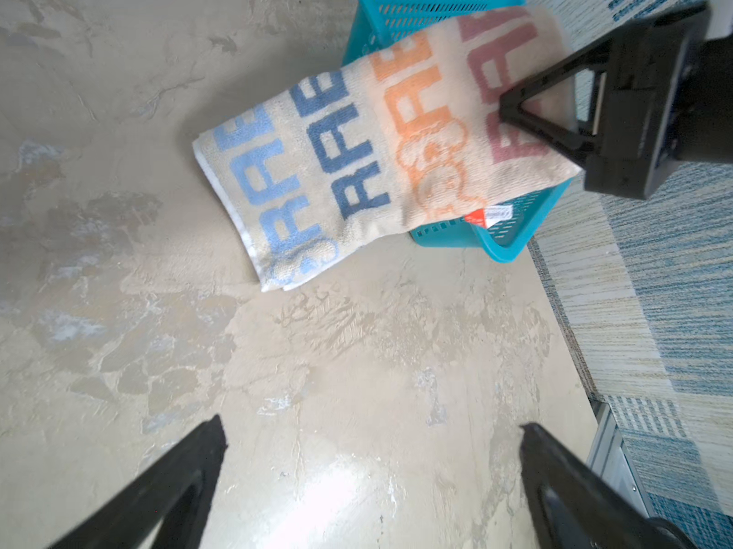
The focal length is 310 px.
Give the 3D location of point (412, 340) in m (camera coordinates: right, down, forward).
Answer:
(0.049, 0.065, 0.327)

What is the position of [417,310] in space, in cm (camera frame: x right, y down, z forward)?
(5.6, 3.7, 34.0)

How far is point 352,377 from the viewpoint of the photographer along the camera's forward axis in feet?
0.915

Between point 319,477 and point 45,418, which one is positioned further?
point 319,477

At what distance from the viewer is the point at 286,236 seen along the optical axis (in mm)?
247

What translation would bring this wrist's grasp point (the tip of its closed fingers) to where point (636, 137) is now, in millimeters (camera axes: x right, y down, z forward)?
(118, -105, 37)

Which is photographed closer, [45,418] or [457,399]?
[45,418]

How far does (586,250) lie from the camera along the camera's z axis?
502mm

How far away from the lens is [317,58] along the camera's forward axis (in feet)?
1.067

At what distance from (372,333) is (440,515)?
180 millimetres

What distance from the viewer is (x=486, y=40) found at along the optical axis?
195 millimetres

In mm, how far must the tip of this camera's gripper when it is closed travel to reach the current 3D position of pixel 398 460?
227

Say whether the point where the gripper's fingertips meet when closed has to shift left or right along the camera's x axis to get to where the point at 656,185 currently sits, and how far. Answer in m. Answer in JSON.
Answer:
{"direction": "right", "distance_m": 0.139}

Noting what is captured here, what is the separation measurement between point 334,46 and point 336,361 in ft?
1.055

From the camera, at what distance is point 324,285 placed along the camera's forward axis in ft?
0.920

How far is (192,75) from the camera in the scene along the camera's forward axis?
0.248 m

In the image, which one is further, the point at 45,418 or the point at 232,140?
the point at 232,140

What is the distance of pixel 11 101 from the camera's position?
7.26 inches

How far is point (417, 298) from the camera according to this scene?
342mm

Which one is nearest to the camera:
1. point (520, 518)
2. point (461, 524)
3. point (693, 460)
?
point (461, 524)

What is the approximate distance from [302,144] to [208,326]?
14.1 centimetres

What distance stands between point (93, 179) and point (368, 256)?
216mm

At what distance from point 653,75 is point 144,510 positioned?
0.211 m

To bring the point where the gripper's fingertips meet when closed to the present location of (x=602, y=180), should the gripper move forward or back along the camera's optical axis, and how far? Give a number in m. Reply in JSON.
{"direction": "forward", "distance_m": 0.055}

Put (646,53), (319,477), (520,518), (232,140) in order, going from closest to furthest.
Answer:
1. (646,53)
2. (232,140)
3. (319,477)
4. (520,518)

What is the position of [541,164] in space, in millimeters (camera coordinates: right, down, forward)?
(124, -73, 214)

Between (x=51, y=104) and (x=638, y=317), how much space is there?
71.3cm
